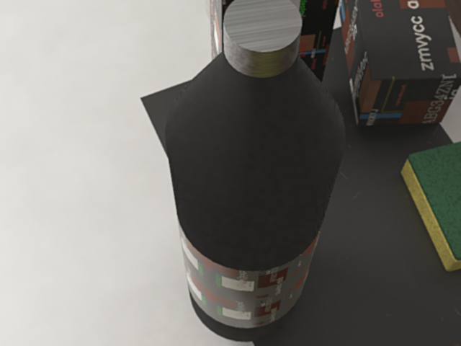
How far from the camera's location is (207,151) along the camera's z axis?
295 mm

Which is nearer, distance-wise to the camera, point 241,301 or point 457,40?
point 241,301

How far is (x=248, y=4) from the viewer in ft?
0.852

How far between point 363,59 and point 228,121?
0.316m

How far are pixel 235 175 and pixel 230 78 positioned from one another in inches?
1.78

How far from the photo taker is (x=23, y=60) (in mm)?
637

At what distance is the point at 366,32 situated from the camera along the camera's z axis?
565 mm

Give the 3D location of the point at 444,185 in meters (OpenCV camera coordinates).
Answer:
(0.173, 0.010, 0.539)

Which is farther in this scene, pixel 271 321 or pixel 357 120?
pixel 357 120

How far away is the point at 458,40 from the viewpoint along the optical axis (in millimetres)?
650

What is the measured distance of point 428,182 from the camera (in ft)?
1.771

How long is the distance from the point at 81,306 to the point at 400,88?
31.3cm

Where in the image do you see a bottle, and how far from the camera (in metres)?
(252, 171), 0.292 metres

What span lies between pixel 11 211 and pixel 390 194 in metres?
0.320

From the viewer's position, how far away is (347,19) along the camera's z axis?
2.051ft

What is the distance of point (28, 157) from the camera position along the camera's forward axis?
1.921ft

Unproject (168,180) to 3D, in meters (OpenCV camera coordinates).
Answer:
(-0.054, 0.007, 0.575)

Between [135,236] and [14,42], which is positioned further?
[14,42]
